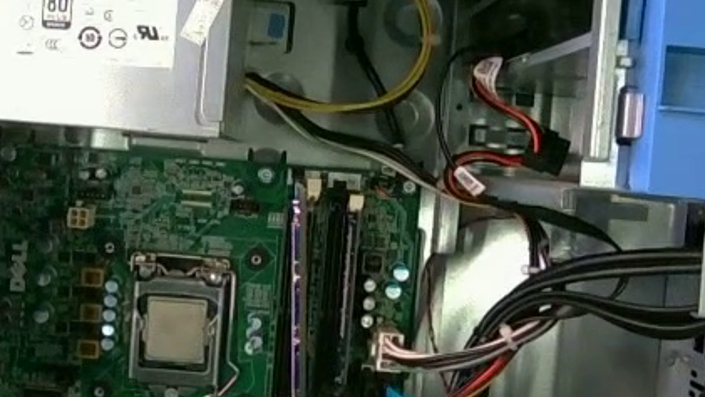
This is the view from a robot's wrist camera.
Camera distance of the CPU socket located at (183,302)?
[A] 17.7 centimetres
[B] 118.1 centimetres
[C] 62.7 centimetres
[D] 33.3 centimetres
[D]
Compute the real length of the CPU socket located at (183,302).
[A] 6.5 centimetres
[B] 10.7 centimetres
[A]
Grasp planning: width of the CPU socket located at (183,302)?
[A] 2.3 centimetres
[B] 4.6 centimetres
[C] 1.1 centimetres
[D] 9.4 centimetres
[B]
